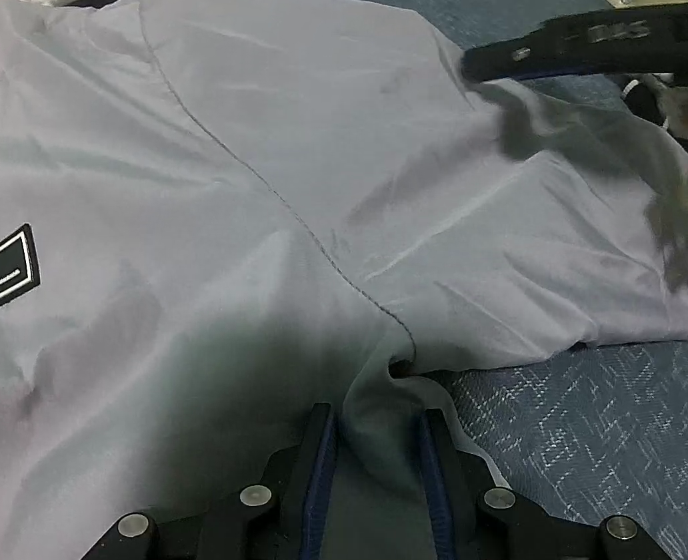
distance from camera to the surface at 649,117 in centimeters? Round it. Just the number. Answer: 26
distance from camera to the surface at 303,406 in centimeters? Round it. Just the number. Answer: 11
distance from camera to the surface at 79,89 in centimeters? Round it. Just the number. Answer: 13
